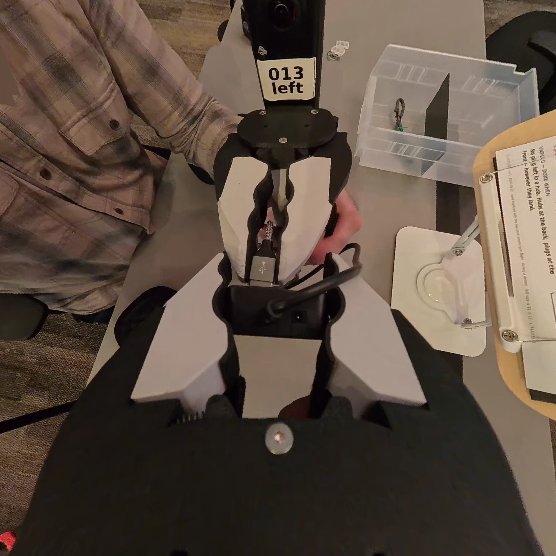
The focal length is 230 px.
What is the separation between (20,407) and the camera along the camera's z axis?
1038 mm

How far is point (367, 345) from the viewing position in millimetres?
75

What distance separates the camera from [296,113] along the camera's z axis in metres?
0.179

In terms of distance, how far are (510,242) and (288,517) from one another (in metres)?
0.350

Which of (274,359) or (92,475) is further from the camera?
(274,359)

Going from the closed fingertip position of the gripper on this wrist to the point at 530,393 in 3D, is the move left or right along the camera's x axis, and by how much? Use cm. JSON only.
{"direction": "right", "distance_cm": 25.3}

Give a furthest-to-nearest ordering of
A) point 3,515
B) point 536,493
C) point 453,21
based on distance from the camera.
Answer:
point 3,515
point 453,21
point 536,493

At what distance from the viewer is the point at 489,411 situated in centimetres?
38.3

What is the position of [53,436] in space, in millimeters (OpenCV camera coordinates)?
(-973, 687, 1011)

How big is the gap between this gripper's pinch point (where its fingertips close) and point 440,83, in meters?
0.621

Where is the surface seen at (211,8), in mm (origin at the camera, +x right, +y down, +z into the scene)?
(-486, -1980, 1714)

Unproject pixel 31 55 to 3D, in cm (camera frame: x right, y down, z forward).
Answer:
(-26.0, -23.5, 24.6)

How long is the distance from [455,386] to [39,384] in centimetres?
157.7

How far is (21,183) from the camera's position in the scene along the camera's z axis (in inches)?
10.78

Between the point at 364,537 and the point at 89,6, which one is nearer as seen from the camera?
the point at 364,537

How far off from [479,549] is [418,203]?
55.2cm

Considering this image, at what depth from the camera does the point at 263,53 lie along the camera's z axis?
0.149 m

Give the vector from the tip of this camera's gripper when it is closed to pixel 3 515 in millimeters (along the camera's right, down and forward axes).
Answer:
(-1105, 969, 787)

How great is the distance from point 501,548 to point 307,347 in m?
0.378

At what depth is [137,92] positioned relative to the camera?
1.096ft

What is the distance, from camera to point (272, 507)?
0.041m

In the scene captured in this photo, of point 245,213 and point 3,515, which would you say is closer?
point 245,213

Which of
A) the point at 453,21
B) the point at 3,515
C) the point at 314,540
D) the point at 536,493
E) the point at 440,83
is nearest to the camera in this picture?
the point at 314,540

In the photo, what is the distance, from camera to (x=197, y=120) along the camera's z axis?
384 mm

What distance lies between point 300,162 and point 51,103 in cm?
33.7

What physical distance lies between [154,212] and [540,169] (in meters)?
0.588

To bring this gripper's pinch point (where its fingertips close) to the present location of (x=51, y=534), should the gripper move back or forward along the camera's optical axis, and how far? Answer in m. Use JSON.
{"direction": "back", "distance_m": 0.112}
